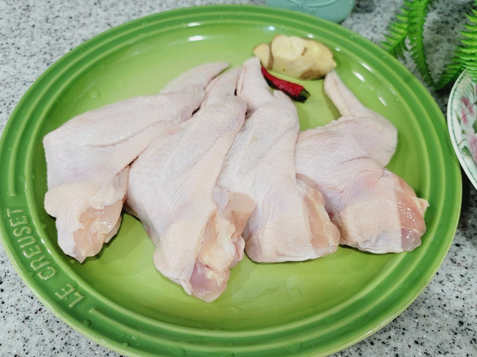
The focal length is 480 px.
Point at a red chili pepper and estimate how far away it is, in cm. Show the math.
Location: (286, 86)
Opposite edges: (261, 71), (307, 98)
Apparent span = sqrt((307 - 261)^2 + (98 - 71)^2) = 53 px
Real span ≈ 4.2 cm
Depth = focal length * real span / apparent span = 480 * 4.2 / 53 = 38.0 cm
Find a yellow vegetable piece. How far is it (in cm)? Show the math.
Location: (296, 57)
Opposite edges: (253, 50), (334, 63)
Apparent span = sqrt((334 - 253)^2 + (63 - 50)^2) = 82 px
Real span ≈ 6.5 cm
Depth = focal length * real span / apparent span = 480 * 6.5 / 82 = 38.0 cm
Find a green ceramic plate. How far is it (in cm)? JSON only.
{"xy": [253, 291], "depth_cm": 29.7}
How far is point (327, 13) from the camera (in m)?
0.42
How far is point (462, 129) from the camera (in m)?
0.32
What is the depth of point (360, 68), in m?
0.38
